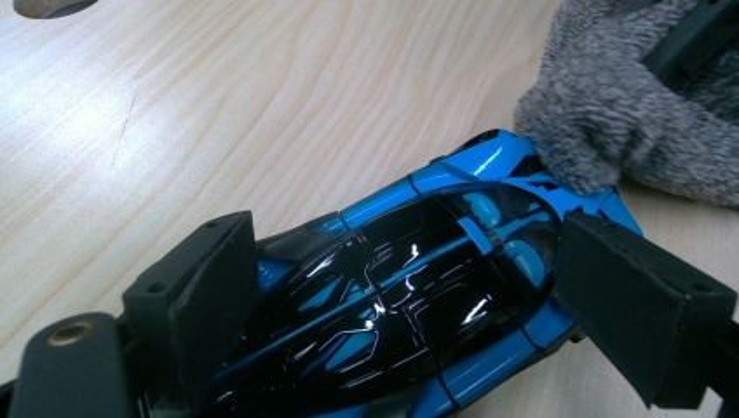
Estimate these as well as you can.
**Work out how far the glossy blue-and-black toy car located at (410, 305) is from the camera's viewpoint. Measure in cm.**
9.4 cm.

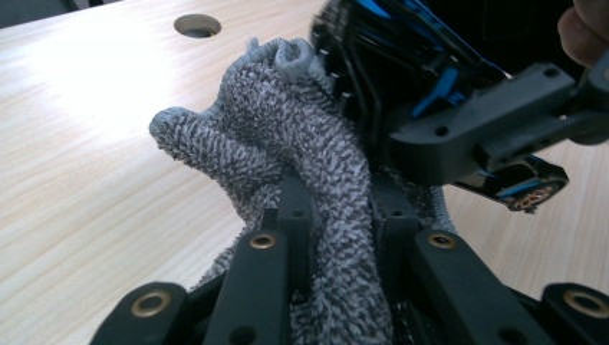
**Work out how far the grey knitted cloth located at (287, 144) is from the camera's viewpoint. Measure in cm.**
9.4 cm.

